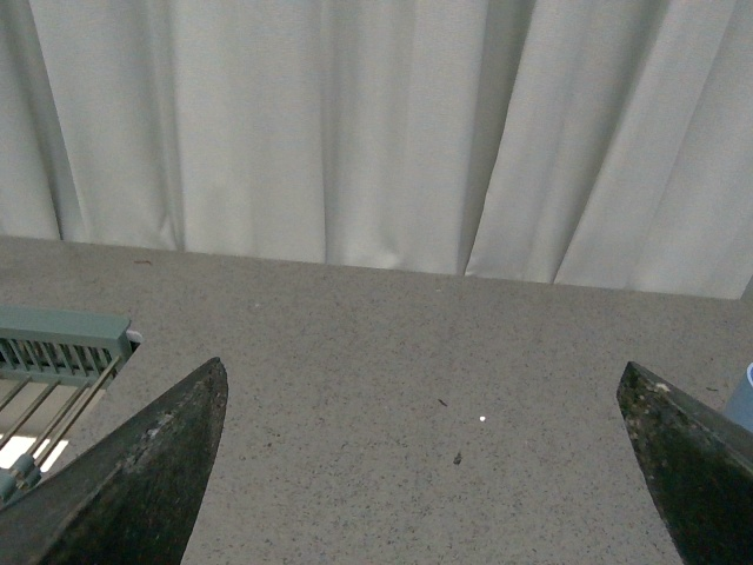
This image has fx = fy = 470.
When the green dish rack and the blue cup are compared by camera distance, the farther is the green dish rack.
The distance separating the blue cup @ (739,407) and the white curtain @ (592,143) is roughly 33.1 centimeters.
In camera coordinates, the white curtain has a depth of 56.5 centimeters.
